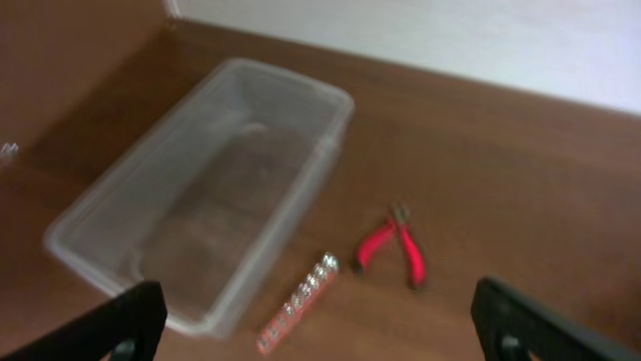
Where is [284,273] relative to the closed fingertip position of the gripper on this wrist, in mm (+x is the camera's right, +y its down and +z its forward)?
(-42, 76, 292)

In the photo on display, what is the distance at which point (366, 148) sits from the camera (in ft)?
1.700

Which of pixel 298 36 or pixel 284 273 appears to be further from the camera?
pixel 298 36

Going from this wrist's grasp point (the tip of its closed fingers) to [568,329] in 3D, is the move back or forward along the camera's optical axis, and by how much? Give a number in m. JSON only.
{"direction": "back", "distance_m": 0.032}

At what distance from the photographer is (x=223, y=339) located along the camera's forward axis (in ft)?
1.118

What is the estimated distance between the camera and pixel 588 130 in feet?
1.853

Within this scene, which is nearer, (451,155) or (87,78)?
(451,155)

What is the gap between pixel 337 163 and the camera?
0.498 metres

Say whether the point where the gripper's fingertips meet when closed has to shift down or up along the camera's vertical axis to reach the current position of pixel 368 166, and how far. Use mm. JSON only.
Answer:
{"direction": "up", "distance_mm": 56}

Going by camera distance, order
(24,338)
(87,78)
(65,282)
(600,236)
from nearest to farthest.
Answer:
(24,338) < (65,282) < (600,236) < (87,78)

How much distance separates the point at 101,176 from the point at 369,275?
1.315ft

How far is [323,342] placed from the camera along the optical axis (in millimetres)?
341

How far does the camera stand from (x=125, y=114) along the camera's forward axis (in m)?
0.552

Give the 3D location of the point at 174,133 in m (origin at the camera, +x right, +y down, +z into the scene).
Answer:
(-0.200, -0.065, 0.443)

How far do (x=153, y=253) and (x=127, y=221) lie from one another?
0.057 metres

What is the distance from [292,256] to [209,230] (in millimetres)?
115

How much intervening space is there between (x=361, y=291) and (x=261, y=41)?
22.61 inches

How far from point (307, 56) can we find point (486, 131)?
37.8cm

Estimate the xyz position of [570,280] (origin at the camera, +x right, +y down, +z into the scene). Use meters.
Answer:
(0.304, 0.120, 0.392)

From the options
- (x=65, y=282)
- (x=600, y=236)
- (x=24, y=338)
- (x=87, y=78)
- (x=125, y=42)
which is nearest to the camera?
(x=24, y=338)

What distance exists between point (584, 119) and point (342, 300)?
0.558 metres

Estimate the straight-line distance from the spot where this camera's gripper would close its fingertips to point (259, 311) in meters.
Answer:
0.294

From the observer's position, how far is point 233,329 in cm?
34.7

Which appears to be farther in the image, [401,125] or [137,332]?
[401,125]

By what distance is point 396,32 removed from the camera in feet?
1.867

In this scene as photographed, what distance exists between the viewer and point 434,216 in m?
0.444

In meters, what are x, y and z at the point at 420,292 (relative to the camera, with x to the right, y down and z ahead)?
(0.115, 0.129, 0.378)
